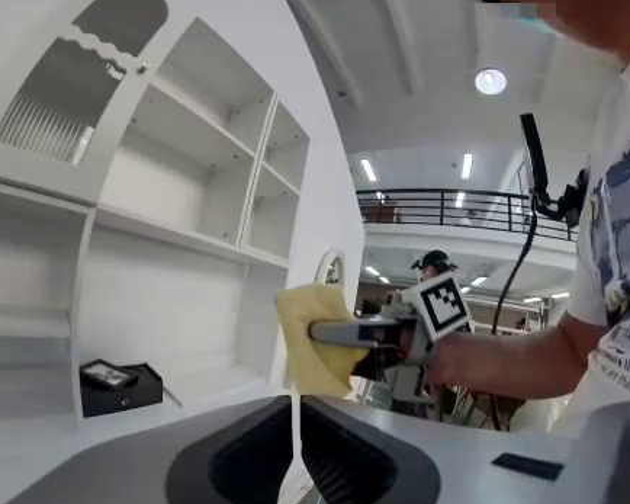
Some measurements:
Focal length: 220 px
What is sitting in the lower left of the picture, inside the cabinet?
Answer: It is a small black box with a framed item resting on it.
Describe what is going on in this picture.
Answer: A gripper with a square black-and-white marker is holding a yellow cloth in front of a white cabinet with open shelves, and a person's arm reaches in from the right. Another person in a dark cap is in the background. The room is large and bright, with a railed upper level and ceiling lights.
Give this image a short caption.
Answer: Gripper holding a yellow cloth beside white shelves
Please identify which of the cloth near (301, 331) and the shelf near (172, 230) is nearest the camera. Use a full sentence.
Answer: Measured from the camera, the closer of the cloth near (301, 331) and the shelf near (172, 230) is the cloth.
